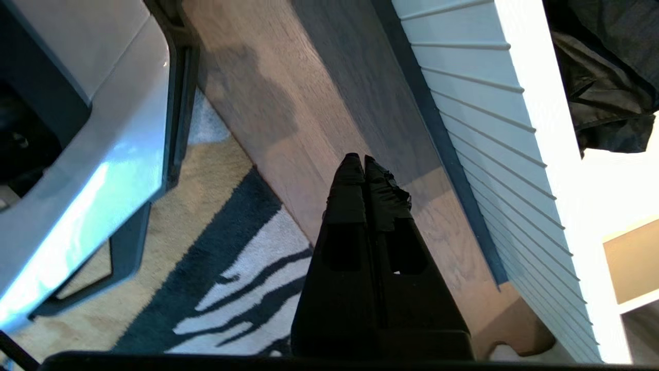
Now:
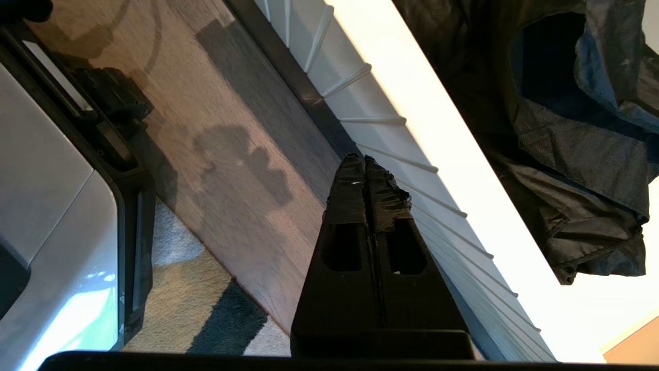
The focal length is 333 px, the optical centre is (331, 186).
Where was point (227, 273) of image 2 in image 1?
[249, 159]
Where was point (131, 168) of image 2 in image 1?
[179, 25]
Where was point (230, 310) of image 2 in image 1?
[248, 194]
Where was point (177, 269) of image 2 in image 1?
[204, 149]
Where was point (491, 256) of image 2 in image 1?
[521, 94]
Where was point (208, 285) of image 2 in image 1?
[231, 168]
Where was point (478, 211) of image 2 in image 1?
[520, 47]
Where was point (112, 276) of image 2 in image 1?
[161, 123]
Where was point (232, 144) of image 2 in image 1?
[266, 30]
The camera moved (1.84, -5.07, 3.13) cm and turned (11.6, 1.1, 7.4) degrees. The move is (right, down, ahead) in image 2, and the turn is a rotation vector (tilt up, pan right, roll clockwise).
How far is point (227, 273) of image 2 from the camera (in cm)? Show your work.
In image 1: (249, 159)
Lens distortion: small
Without the rotation = (249, 159) rotated by (-11.6, -1.1, -7.4) degrees = (243, 238)
Disparity in y = 238 - 273 = -35 px
Pixels from centre = 238 - 186 = 52 px
Depth = (focal length · move down - pixels from centre · move ahead) / disparity = (333 · (-5.07) - 52 · 3.13) / (-35) = (-1688.31 - 162.76) / (-35) = -1851.07 / (-35) = 52.9 cm
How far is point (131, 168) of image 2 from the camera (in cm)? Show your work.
In image 1: (179, 25)
Lens distortion: small
Without the rotation = (179, 25) rotated by (-11.6, -1.1, -7.4) degrees = (167, 120)
Disparity in y = 120 - 168 = -48 px
Pixels from centre = 120 - 186 = -66 px
Depth = (focal length · move down - pixels from centre · move ahead) / disparity = (333 · (-5.07) - (-66) · 3.13) / (-48) = (-1688.31 - (-206.58)) / (-48) = -1481.73 / (-48) = 30.9 cm
